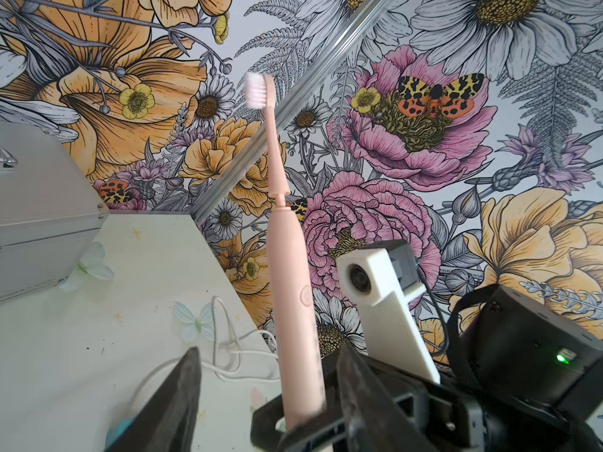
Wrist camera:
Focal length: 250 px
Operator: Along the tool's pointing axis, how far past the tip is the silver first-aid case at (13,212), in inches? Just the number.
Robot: 7.0
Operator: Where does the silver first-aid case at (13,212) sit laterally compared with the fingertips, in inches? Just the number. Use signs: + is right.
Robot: -10.7
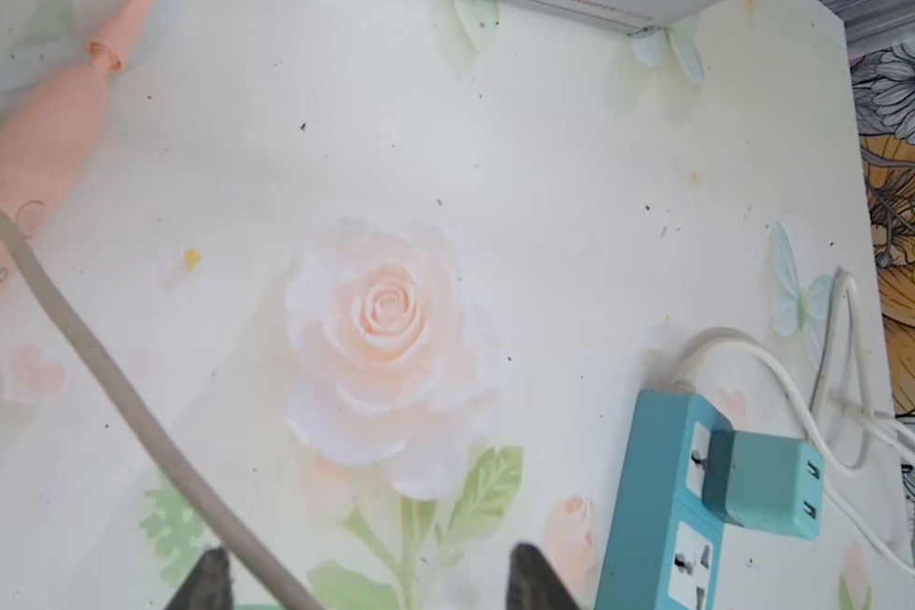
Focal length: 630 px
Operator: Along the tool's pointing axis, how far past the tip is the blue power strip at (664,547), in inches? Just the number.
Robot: 5.8
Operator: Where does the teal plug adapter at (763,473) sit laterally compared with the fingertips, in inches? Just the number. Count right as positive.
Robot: 7.6
